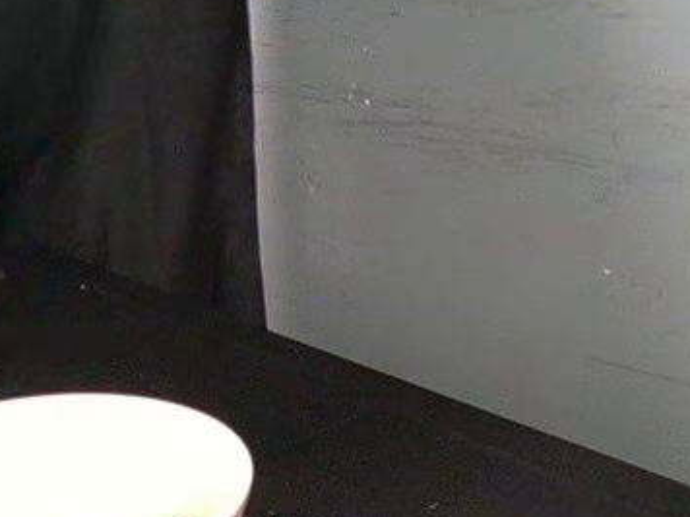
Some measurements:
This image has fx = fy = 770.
Q: Quick one: depth of the point at [295, 419]? A rough figure will do.
A: about 48 centimetres
Q: Let me know the depth of the point at [671, 57]. A rough figure will do.
A: about 68 centimetres
Q: Where along the depth axis is the point at [86, 419], counting from the camera? A rough figure will do.
A: about 31 centimetres
Q: Please report the distance between the lens and the point at [119, 55]. A rough figure will do.
A: about 94 centimetres
